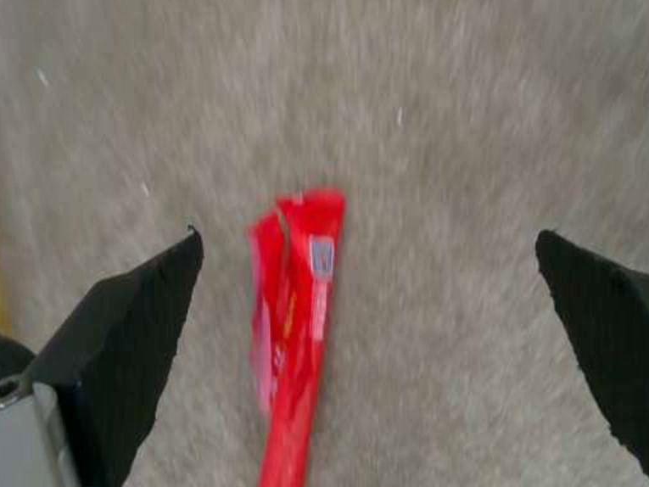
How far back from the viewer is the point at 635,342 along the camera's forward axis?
0.09 m

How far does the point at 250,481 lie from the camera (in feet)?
1.13

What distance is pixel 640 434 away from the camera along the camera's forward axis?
0.08 metres

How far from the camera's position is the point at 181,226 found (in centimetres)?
36.6

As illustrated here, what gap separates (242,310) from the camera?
35.6 cm

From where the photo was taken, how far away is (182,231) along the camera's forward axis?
36.6 cm

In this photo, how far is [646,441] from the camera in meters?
0.08

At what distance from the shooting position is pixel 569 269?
0.11 meters

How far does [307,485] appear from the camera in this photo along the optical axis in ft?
0.99
